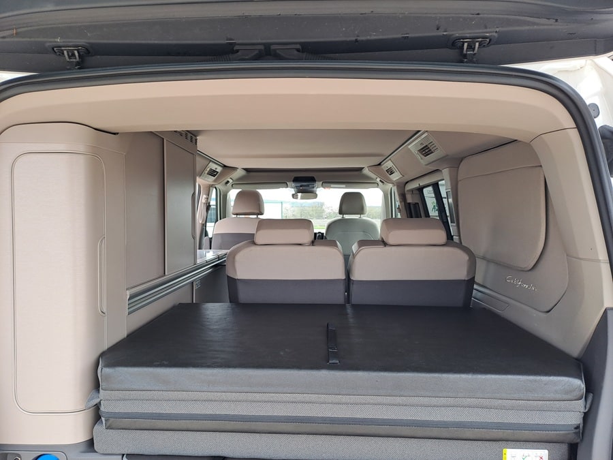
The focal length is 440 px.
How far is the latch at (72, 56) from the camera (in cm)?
85.0
